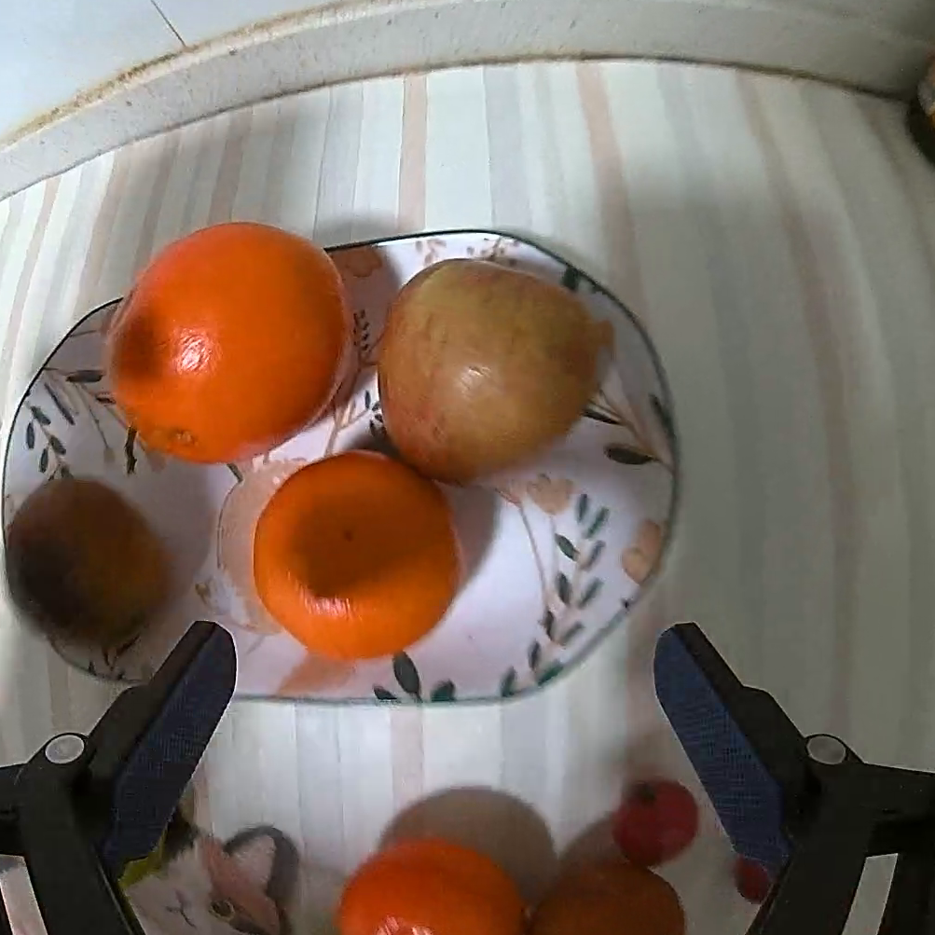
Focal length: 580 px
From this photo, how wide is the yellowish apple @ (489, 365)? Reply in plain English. Measured across, the yellowish apple @ (489, 365) comes to 6.0cm.
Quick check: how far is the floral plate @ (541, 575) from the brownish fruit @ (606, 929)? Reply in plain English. From the floral plate @ (541, 575) to the brownish fruit @ (606, 929) it is 12.3cm.
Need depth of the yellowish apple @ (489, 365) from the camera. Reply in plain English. From the lens, the yellowish apple @ (489, 365) is about 14.3cm away.
